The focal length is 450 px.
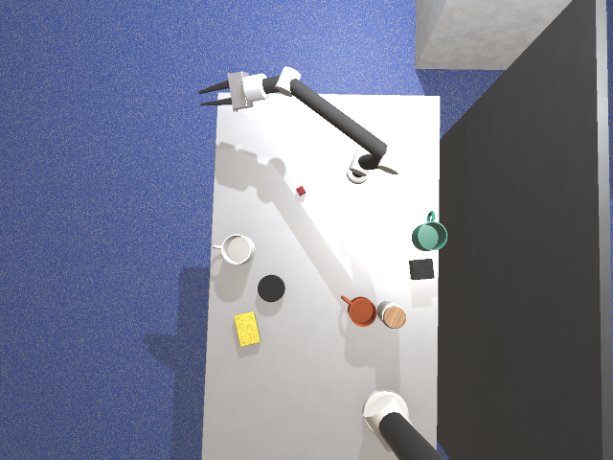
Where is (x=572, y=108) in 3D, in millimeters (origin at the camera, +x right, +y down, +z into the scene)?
(550, -251, 924)

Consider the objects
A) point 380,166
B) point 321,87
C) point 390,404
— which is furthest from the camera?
point 321,87

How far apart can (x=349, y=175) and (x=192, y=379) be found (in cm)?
131.9

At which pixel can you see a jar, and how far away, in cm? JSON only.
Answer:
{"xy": [391, 314], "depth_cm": 126.5}

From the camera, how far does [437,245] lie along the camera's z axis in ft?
4.564

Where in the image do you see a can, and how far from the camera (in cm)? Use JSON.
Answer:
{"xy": [271, 287], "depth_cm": 139.8}

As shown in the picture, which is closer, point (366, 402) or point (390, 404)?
point (390, 404)

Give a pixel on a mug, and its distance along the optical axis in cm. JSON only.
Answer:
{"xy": [361, 310], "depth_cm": 141.3}

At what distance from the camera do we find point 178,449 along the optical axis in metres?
2.104

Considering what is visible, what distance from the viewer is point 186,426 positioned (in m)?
2.110

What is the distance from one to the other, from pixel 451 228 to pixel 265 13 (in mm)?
1408

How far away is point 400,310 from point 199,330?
1198mm

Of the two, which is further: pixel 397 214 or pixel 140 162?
pixel 140 162

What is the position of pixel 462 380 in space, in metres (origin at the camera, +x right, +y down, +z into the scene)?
(0.555, 0.538, 1.592)

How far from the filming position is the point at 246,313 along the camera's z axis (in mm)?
1405

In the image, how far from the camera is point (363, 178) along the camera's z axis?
55.56 inches

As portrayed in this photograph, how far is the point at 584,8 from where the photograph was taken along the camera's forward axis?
889mm

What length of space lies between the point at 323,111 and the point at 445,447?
140.7 cm

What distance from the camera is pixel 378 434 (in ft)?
4.157

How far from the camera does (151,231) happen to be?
2.182m
